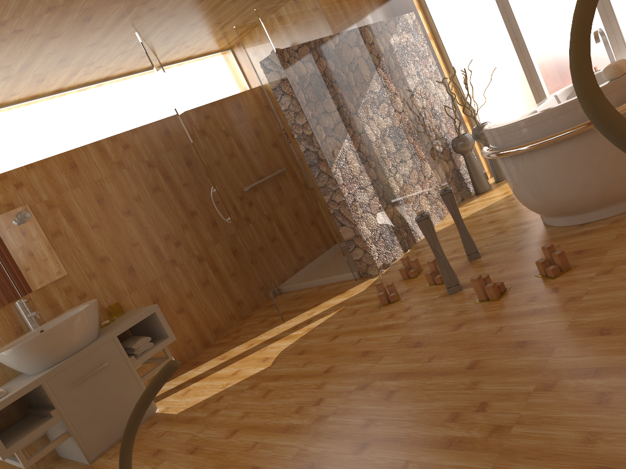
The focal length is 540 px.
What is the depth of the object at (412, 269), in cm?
355.2
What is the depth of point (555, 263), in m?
2.54
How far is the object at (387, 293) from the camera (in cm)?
329.0
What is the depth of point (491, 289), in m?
2.62
